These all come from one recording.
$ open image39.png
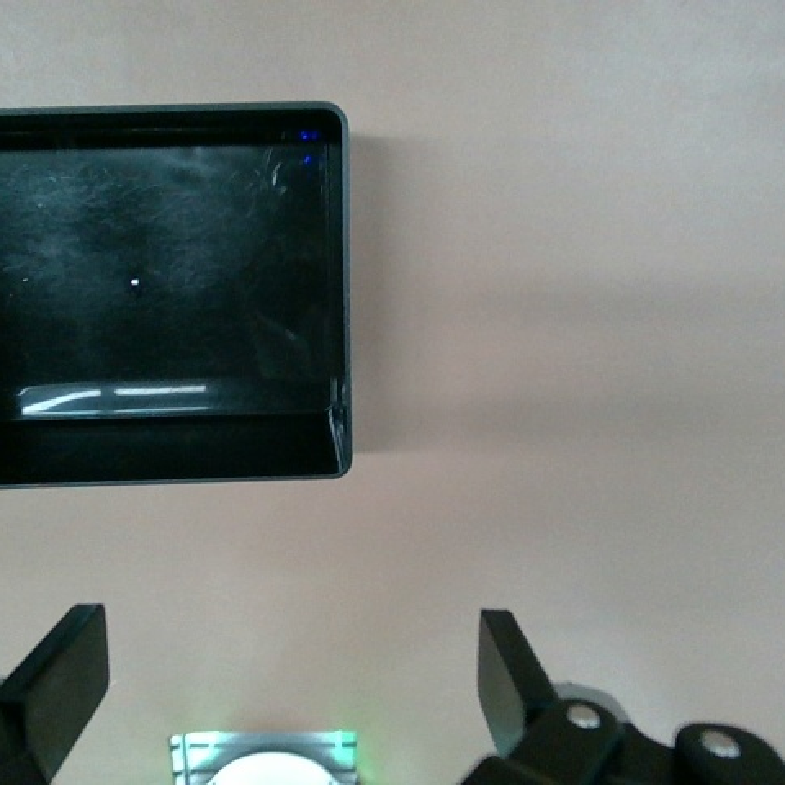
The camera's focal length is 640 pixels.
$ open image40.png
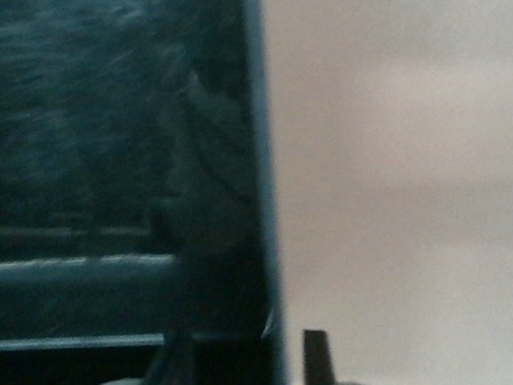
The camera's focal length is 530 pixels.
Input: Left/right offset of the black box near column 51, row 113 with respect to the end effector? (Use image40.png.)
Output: left 9.3 cm
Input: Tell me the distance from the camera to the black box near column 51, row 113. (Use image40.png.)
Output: approx. 23.4 cm
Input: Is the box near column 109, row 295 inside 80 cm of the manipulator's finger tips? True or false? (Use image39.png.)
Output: true
